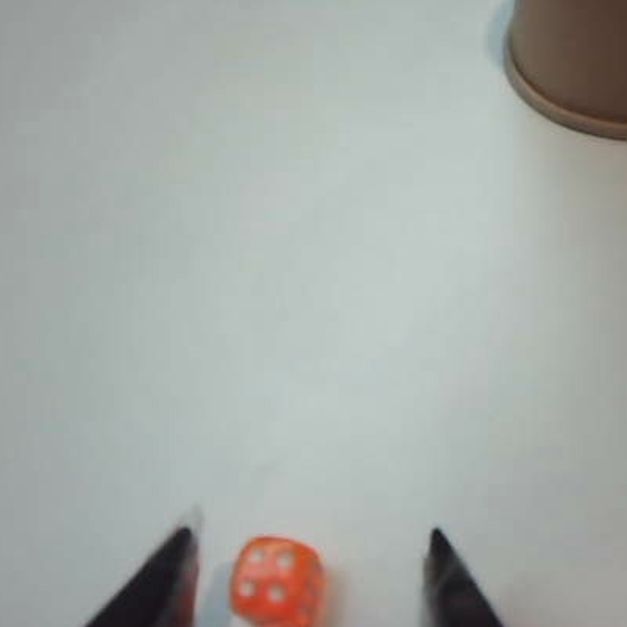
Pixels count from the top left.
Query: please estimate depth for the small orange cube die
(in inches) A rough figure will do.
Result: Approx. 4 in.
